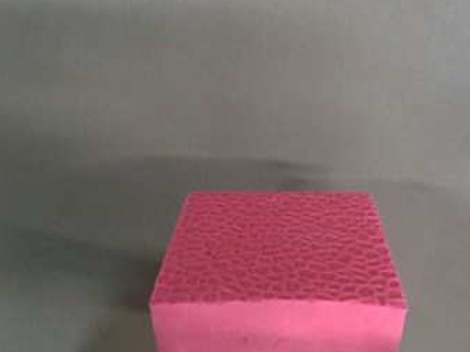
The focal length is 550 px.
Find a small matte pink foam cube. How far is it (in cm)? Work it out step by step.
Location: (278, 305)
Endpoints: (157, 340), (399, 340)
Size in the image = 399 - 157 = 242 px
Real size: about 5.6 cm
Depth = focal length * real size / size in the image = 550 * 5.6 / 242 = 12.7 cm
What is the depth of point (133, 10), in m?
0.213
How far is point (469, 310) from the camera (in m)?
0.239
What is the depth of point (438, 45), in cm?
21.0
